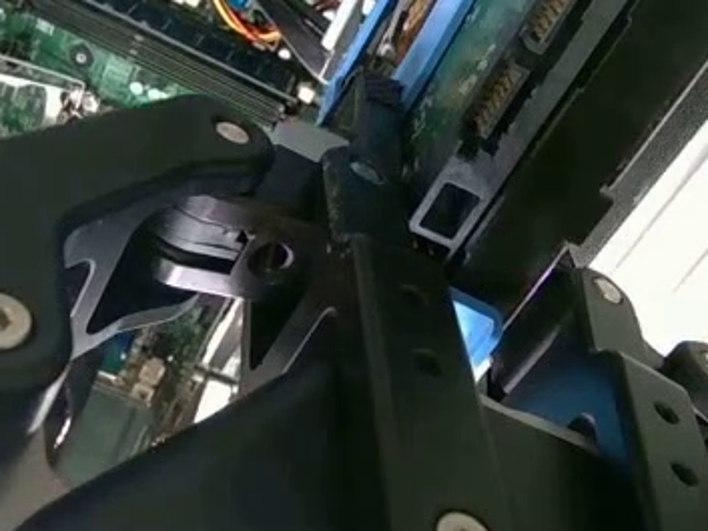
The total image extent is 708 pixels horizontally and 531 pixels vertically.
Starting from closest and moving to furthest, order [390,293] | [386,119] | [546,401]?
1. [390,293]
2. [546,401]
3. [386,119]

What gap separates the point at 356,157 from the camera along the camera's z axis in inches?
4.86

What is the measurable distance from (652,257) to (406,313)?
403 mm

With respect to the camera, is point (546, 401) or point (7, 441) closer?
point (7, 441)

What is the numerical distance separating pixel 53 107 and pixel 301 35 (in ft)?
0.526

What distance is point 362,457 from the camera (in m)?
0.072

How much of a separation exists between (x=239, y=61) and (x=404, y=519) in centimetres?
32.2

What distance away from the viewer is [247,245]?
0.348ft

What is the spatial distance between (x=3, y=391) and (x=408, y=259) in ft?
0.157

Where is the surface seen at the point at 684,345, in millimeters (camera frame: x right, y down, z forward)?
(50, 12, 119)

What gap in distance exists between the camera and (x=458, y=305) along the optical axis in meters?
0.123

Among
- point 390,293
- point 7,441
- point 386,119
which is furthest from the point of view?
point 386,119

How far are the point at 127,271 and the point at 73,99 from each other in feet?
1.078

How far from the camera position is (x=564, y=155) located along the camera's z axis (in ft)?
0.391

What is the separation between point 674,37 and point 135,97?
13.22 inches

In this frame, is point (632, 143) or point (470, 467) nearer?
point (470, 467)

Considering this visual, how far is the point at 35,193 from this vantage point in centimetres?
8.3

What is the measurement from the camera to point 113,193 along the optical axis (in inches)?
3.49

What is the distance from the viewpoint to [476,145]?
12.1 centimetres

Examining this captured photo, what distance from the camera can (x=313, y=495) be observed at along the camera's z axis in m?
0.071

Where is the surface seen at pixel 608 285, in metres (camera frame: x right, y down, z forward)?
(0.040, 0.003, 0.122)

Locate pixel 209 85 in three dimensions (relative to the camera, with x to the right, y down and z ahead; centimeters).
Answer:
(-7.0, -8.8, 38.4)

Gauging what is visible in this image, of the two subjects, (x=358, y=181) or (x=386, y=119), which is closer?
(x=358, y=181)
